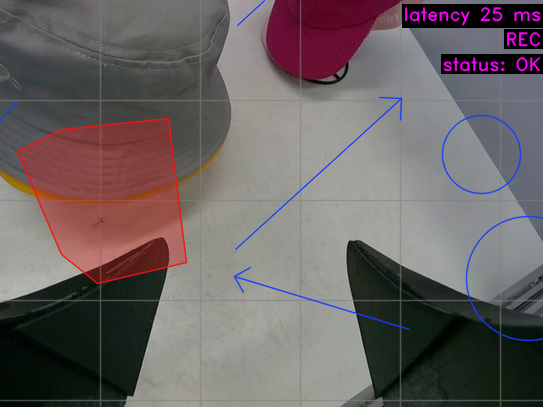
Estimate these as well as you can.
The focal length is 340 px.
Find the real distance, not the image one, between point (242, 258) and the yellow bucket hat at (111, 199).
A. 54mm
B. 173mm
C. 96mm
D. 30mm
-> B
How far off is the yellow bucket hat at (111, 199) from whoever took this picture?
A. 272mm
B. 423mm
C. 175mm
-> A
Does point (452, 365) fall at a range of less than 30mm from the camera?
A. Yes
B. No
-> B
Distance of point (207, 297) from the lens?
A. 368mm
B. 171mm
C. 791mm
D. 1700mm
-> A
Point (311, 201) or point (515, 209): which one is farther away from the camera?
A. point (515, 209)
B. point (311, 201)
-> A
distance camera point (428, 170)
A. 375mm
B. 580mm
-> B
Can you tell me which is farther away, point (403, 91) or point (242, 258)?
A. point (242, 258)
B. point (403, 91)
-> B
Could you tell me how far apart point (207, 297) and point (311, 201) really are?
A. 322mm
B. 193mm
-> B
